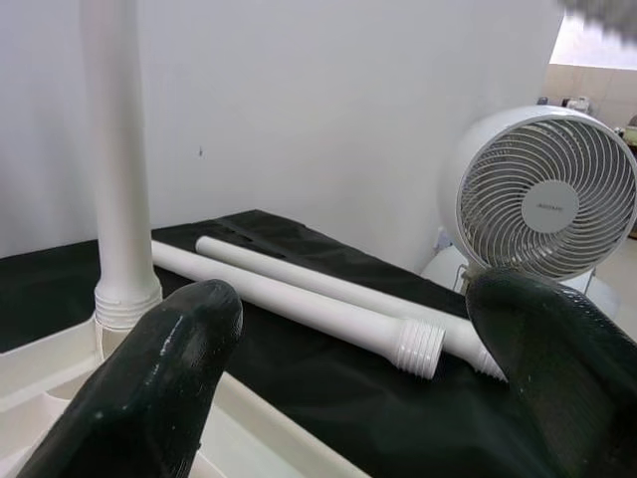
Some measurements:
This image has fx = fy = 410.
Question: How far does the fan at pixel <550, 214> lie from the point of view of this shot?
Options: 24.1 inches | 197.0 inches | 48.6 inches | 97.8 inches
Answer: 24.1 inches

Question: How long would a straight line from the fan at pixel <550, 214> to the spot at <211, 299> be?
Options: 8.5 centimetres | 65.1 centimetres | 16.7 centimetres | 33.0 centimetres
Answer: 65.1 centimetres

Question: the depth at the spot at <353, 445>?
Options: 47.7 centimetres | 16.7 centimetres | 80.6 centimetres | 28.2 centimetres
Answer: 28.2 centimetres

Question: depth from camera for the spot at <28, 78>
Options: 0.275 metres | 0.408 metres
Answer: 0.408 metres

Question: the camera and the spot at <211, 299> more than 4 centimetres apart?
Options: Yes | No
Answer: Yes

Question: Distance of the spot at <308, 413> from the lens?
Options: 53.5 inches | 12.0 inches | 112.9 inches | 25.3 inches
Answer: 12.0 inches

